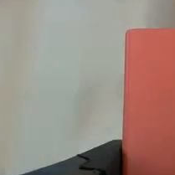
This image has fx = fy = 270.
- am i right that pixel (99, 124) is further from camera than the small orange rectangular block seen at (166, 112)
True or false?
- True
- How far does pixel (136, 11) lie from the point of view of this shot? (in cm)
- 21.6 centimeters from the camera.
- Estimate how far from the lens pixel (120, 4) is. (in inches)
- 8.7 inches from the camera.
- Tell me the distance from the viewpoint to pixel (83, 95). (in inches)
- That's 8.2 inches.
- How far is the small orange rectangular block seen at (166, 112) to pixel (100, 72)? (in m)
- Somewhere around 0.123 meters.
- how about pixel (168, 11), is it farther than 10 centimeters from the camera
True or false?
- True
